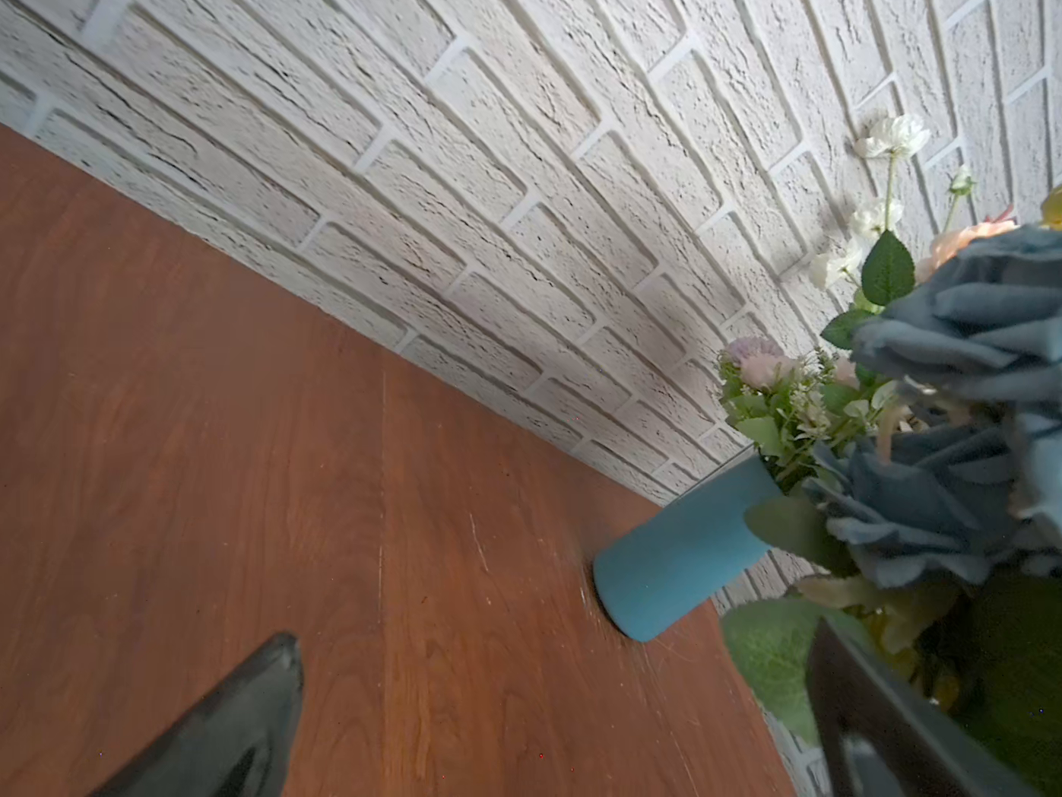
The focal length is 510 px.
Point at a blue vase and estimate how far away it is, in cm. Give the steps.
Location: (689, 551)
Opposite edges: (605, 611), (777, 487)
Span in the image = √((777 − 605)² + (611 − 487)²) = 212 px
Physical span ≈ 21.1 cm
Depth = focal length × physical span / span in the image = 510 × 21.1 / 212 = 50.8 cm
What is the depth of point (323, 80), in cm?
39.8
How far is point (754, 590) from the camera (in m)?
0.803
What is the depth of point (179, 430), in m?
0.310
